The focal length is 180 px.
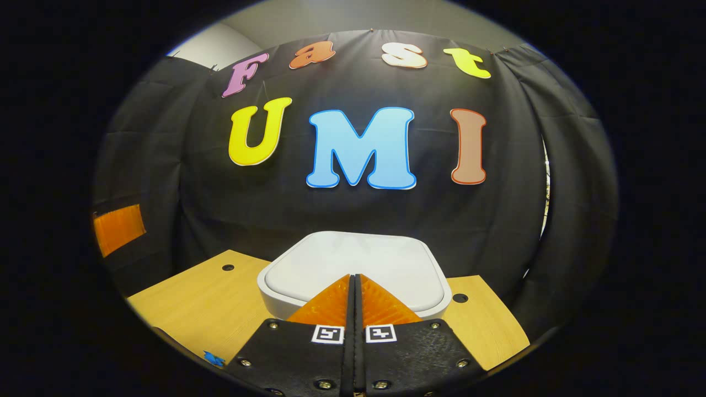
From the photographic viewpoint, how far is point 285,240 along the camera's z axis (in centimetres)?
60.5

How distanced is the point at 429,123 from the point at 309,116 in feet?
1.313

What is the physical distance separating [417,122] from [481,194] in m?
0.346

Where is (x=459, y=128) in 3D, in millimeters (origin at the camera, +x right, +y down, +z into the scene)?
(343, -281, 456)

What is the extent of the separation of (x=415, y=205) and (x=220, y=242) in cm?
87.2

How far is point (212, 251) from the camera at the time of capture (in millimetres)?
618

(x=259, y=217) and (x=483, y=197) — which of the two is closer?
(x=483, y=197)

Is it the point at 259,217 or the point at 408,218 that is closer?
the point at 408,218

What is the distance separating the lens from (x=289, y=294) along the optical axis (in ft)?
0.460

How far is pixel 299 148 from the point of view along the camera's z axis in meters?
0.543

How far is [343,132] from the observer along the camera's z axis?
507 millimetres

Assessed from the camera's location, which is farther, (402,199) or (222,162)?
(222,162)

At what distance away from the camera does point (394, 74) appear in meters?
0.466

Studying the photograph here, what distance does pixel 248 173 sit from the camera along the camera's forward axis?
58.1 centimetres

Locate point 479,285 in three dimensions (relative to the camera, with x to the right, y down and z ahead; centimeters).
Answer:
(44.7, 33.6, 45.0)

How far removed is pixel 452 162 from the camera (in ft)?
1.581

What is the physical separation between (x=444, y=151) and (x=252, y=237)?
798mm

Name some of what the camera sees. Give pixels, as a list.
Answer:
- lid (358, 262)
- wooden desktop (193, 309)
